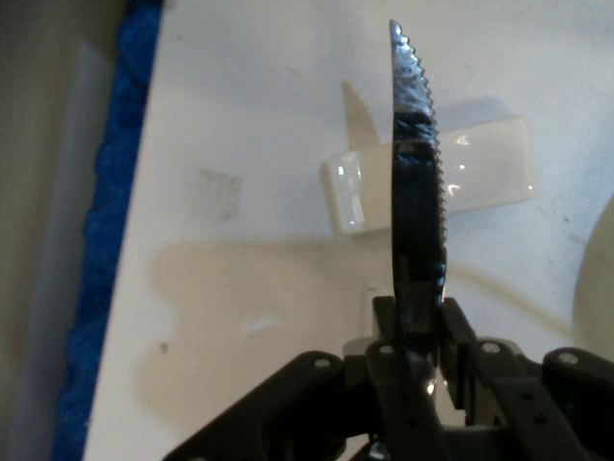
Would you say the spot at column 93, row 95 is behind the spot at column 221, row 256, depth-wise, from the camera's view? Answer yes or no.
yes
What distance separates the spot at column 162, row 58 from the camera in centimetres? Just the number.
25
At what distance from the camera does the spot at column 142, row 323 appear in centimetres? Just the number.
26
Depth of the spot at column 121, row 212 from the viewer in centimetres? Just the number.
47
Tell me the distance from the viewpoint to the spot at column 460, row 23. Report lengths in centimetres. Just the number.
23
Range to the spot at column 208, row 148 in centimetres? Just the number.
25
